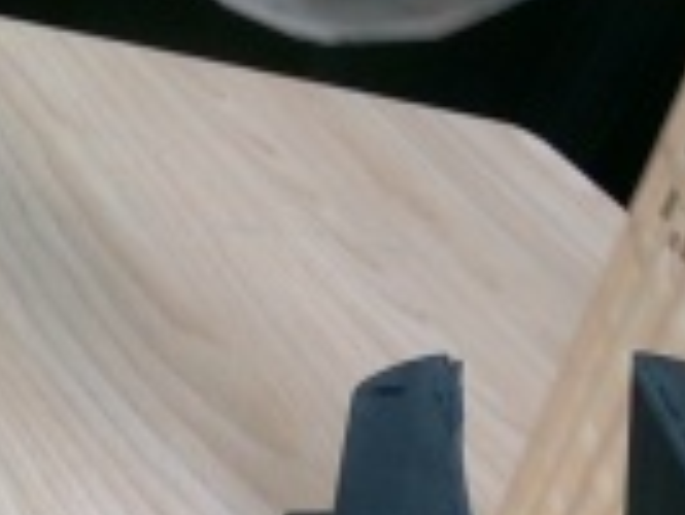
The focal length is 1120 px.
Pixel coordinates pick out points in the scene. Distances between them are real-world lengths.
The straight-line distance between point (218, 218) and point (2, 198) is 78 millimetres.
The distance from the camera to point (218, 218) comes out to 412 millimetres.
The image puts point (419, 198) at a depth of 510 millimetres.
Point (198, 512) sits 270 millimetres from the camera.
